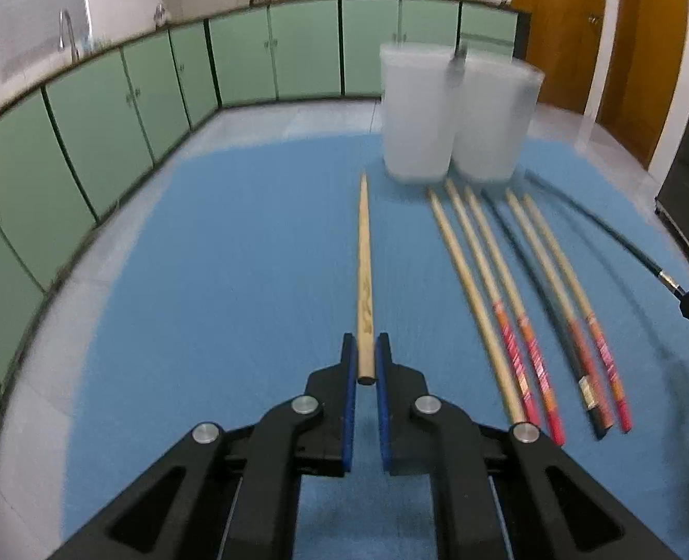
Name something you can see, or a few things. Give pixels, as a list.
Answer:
- wooden chopstick (364, 259)

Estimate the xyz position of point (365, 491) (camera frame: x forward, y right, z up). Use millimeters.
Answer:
(129, 9, -102)

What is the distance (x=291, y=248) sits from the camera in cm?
24.0

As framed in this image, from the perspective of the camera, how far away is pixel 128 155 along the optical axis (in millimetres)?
1196

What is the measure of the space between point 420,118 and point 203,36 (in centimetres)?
221.4

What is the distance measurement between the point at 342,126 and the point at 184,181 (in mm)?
1456

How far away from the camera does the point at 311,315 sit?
19.9 cm

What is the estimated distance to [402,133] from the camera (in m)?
0.252

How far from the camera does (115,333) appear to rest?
0.195 metres

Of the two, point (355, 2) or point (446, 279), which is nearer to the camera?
point (446, 279)

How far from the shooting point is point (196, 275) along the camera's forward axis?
229 millimetres

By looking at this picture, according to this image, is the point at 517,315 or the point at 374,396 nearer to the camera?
the point at 374,396

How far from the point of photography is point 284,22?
1.483 m

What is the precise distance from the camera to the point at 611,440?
0.391 feet

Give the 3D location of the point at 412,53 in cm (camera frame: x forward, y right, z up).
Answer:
(24.0, 6.1, 21.3)

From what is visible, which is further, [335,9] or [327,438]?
[335,9]

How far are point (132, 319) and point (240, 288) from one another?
0.305ft

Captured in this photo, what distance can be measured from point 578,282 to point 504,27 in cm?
202.4
